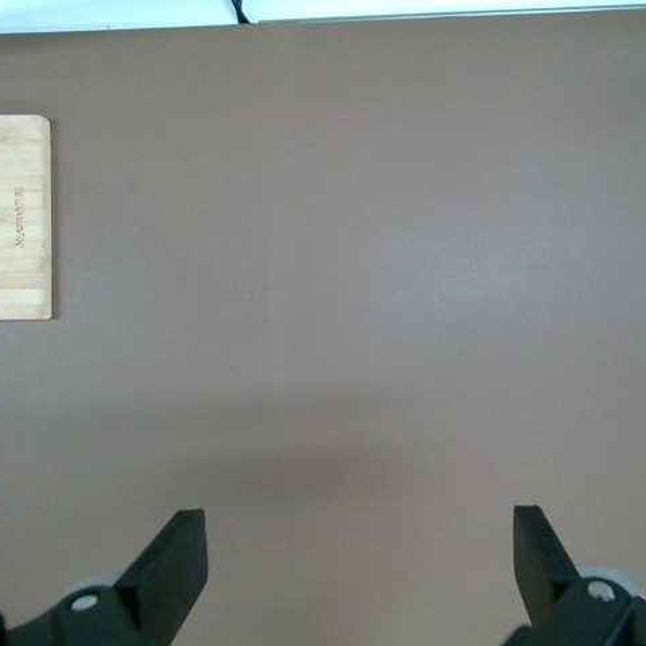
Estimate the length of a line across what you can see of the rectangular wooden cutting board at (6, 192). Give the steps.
True size ≈ 23.7 cm
Edges: (6, 116), (6, 319)
Size in the image = 319 − 116 = 203 px
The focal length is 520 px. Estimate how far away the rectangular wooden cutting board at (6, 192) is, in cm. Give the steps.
Depth = focal length × true size ÷ size in the image = 520 × 23.7 ÷ 203 = 60.7 cm
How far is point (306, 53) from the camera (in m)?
0.620
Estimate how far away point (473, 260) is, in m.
0.620
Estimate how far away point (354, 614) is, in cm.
62.0
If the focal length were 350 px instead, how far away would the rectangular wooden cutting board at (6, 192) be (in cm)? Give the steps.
Depth = focal length × true size ÷ size in the image = 350 × 23.7 ÷ 203 = 40.9 cm
